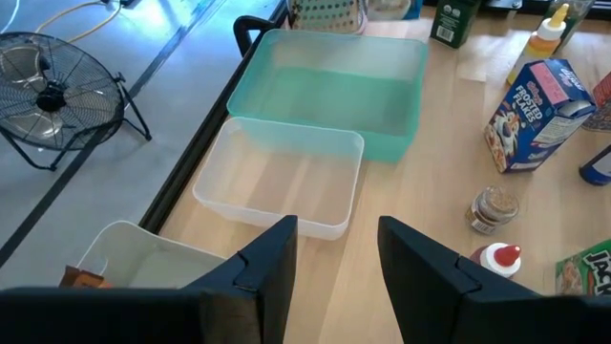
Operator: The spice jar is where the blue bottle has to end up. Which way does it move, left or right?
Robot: left
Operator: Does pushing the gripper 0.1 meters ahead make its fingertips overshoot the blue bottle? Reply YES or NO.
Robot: NO
